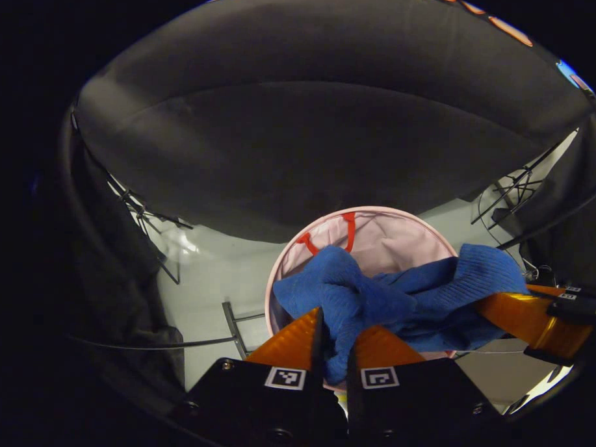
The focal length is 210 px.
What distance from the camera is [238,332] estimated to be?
1.955 feet

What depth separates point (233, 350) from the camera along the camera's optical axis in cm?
56.2

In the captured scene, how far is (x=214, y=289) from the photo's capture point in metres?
0.671

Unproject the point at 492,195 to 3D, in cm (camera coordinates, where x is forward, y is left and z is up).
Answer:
(80.6, -111.4, 20.7)

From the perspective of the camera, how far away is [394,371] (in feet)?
0.203

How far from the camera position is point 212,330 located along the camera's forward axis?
0.604m

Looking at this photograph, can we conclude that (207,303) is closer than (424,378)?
No

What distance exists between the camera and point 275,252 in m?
0.721

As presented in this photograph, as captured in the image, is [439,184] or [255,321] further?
[255,321]

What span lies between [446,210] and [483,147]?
0.562 meters

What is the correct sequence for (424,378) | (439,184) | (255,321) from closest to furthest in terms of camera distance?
(424,378) → (439,184) → (255,321)

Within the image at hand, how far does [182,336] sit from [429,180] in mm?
1028

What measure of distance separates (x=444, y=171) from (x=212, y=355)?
3.235 feet

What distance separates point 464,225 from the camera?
75.2 centimetres

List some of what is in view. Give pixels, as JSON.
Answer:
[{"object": "blue garment", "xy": [400, 297]}]

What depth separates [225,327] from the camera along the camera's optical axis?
1.996 feet

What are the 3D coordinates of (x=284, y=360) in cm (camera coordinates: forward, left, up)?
(8.5, 1.1, -8.0)

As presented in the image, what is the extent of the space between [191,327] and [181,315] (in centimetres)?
6.5
